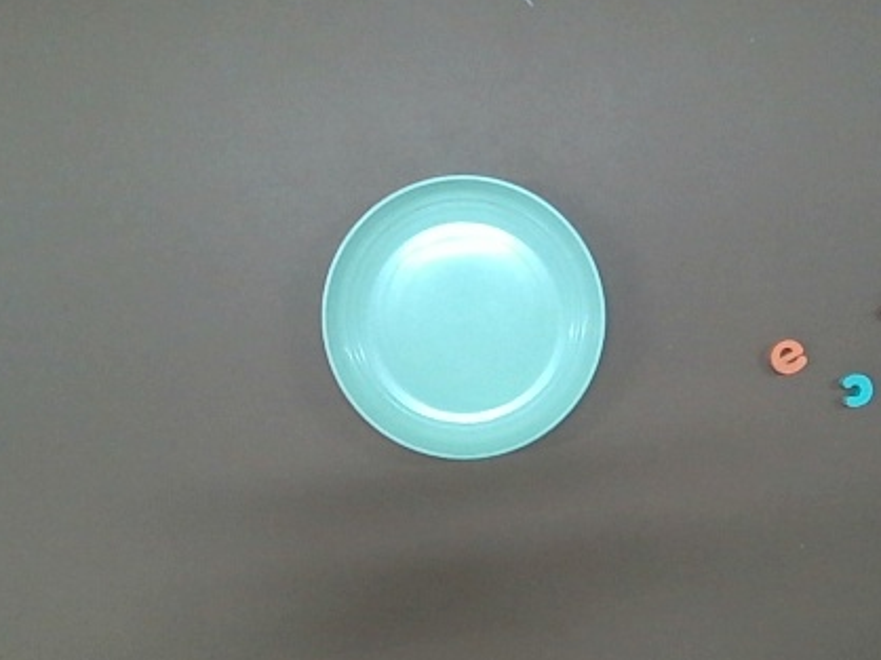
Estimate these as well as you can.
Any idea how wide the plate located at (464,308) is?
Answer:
196mm
